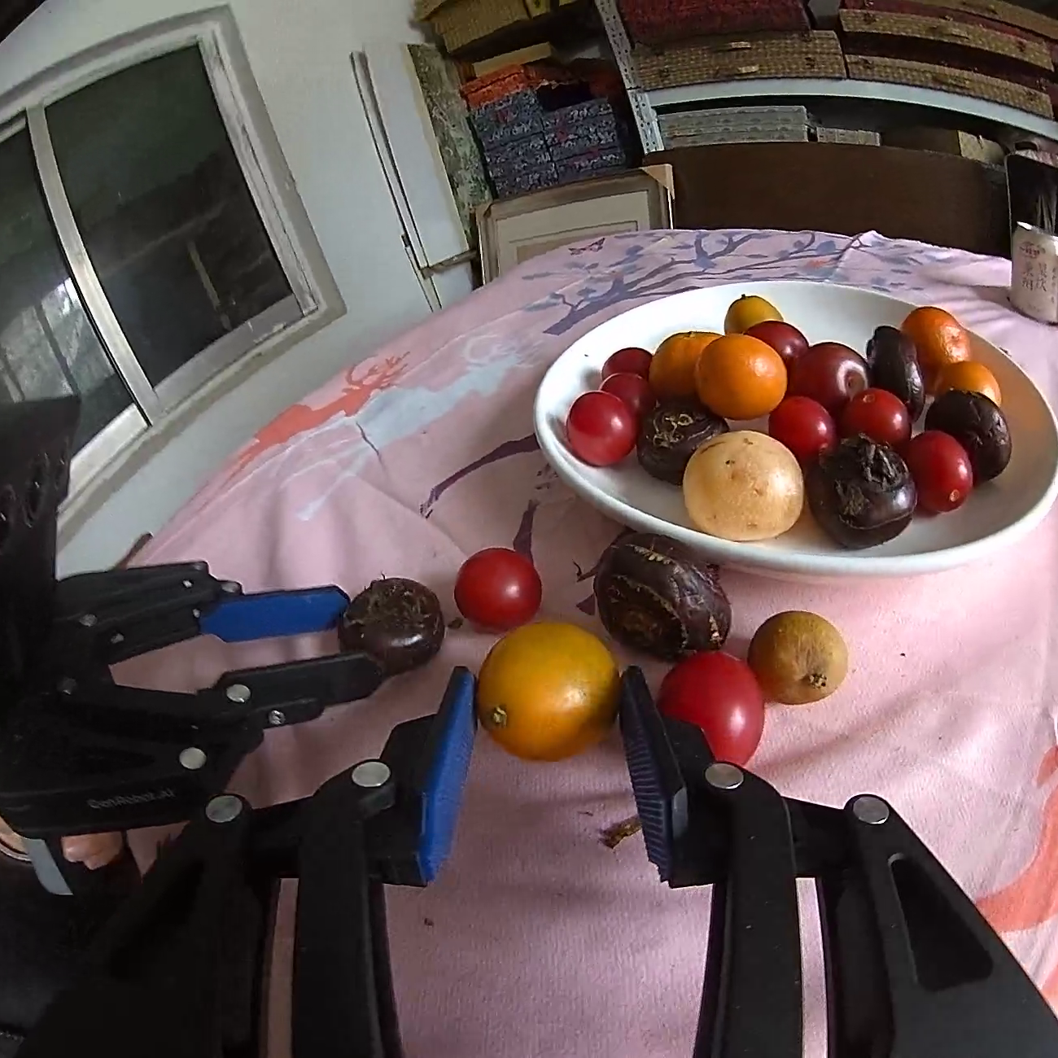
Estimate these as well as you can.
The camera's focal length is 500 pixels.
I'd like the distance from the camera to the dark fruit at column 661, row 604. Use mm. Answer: 131 millimeters or so.
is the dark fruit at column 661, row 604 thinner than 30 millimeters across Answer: no
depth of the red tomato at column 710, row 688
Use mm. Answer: The camera is 114 millimeters from the red tomato at column 710, row 688.
